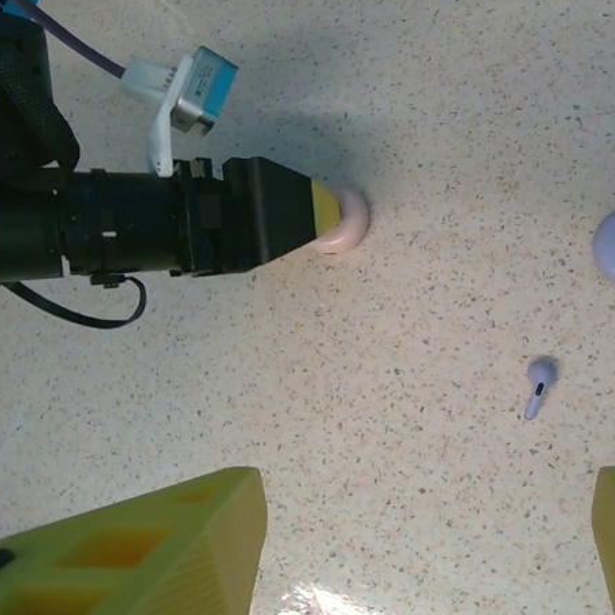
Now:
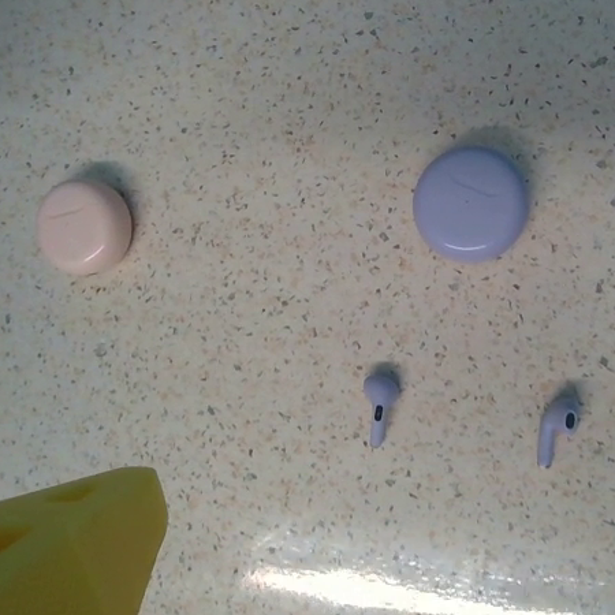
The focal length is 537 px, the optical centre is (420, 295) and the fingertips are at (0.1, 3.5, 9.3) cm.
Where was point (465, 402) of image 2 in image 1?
[607, 397]
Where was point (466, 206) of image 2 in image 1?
out of view
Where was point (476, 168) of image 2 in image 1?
out of view
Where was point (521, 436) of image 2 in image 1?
out of view
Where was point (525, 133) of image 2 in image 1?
out of view
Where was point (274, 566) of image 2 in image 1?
[421, 504]
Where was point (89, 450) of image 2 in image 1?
[291, 385]
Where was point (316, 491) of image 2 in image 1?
[470, 448]
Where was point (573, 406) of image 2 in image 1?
out of view
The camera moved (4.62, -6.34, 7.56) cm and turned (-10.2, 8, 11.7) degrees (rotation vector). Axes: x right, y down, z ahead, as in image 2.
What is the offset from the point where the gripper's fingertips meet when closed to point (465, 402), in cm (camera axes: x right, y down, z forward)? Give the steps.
Match in image 1: (607, 397)
Lens distortion: small
With the camera's turn undone = (607, 397) rotated by (10.2, -8, -11.7) degrees = (531, 268)
Disparity in y = 268 − 402 = -134 px
Pixels from centre = 268 − 295 = -27 px
Depth = (focal length × move down − pixels from centre × move ahead) / disparity = (537 × (-6.34) − (-27) × 7.56) / (-134) = (-3404.58 − (-204.12)) / (-134) = -3200.46 / (-134) = 23.9 cm
Right of the camera = (x − centre x) × depth / focal length = (465 − 420) × 23.9 / 537 = 2.0 cm
Down from the camera = (y − centre y) × depth / focal length = (402 − 295) × 23.9 / 537 = 4.8 cm
From the fingertips = (right, down, depth) − fingertips = (2.0, 4.8, 23.9) − (0.1, 3.5, 9.3) = (1.9, 1.3, 14.6) cm
Would the fingertips close on that exact spot? no
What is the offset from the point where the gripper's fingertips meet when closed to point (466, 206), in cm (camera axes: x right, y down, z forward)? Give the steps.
Match in image 1: out of view, so can't triangulate
Estimated depth ≈ 22.0 cm
Right of the camera = (x − centre x) × depth / focal length = (466 − 420) × 22.0 / 537 = 1.9 cm
Down from the camera = (y − centre y) × depth / focal length = (206 − 295) × 22.0 / 537 = -3.6 cm
From the fingertips = (right, down, depth) − fingertips = (1.9, -3.6, 22.0) − (0.1, 3.5, 9.3) = (1.8, -7.1, 12.7) cm
Would the fingertips close on that exact spot? no
